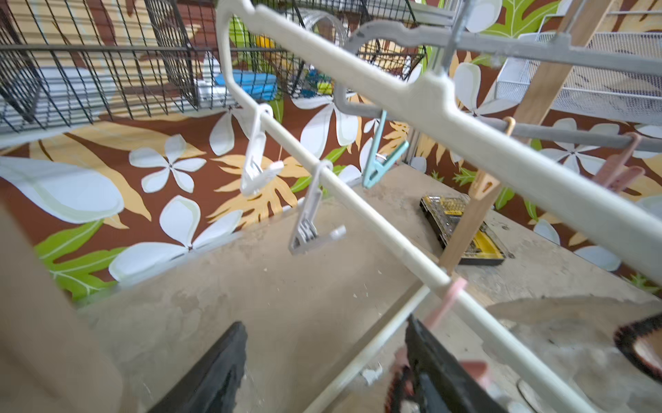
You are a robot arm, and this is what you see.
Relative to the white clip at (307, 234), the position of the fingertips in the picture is lower.
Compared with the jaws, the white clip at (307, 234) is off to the left.
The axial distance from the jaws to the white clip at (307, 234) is 6.9 centimetres.
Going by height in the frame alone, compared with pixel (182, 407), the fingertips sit higher.
